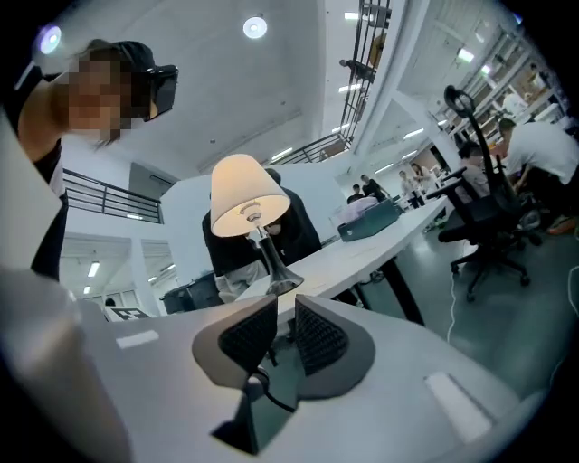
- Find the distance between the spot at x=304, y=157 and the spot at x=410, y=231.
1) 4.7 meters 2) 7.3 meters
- 1) 4.7 meters
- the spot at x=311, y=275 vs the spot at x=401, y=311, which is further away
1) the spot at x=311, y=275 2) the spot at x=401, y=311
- 2) the spot at x=401, y=311
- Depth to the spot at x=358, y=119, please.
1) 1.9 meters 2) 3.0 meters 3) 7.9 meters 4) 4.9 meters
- 2) 3.0 meters
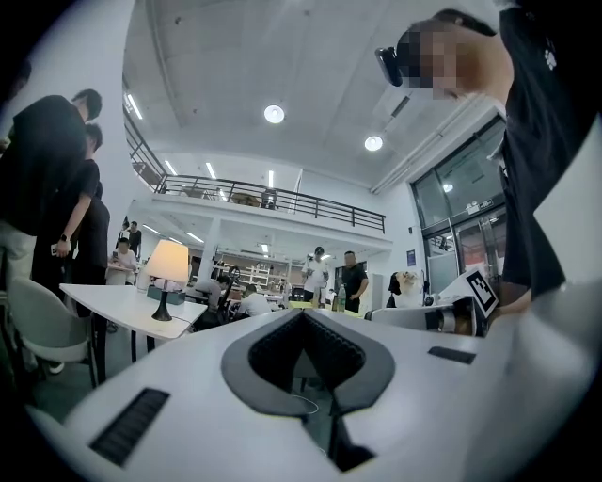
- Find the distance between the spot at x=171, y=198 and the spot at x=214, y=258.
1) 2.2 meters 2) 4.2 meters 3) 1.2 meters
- 1) 2.2 meters
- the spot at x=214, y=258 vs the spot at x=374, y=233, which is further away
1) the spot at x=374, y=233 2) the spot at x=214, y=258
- 1) the spot at x=374, y=233
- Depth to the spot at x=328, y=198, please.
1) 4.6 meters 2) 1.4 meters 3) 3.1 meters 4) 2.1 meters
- 1) 4.6 meters
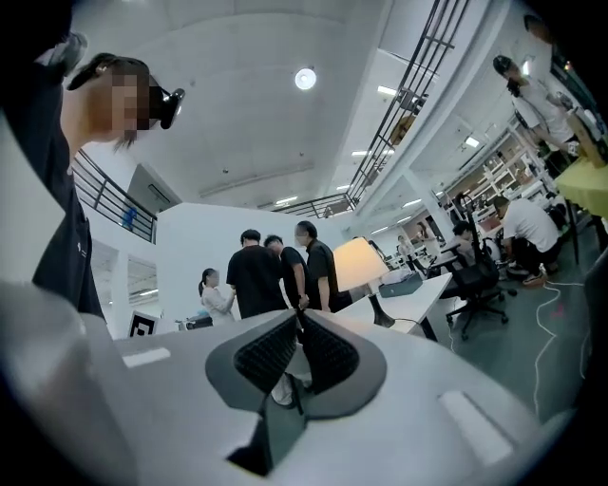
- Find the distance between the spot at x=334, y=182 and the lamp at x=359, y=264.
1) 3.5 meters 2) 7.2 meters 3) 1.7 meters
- 2) 7.2 meters
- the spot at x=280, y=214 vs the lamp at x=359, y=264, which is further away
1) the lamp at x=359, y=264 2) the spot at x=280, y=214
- 2) the spot at x=280, y=214
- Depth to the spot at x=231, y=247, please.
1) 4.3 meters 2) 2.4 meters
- 2) 2.4 meters
